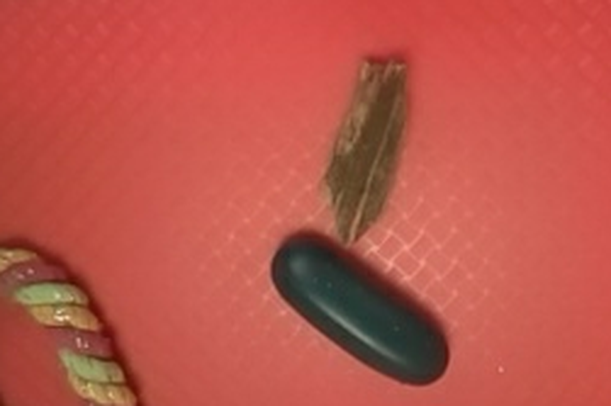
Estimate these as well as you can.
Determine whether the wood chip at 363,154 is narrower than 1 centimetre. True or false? False.
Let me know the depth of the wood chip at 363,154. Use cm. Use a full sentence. Measured from the camera, the wood chip at 363,154 is 28.2 centimetres away.
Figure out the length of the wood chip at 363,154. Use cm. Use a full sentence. The actual length of the wood chip at 363,154 is close to 6.8 centimetres.
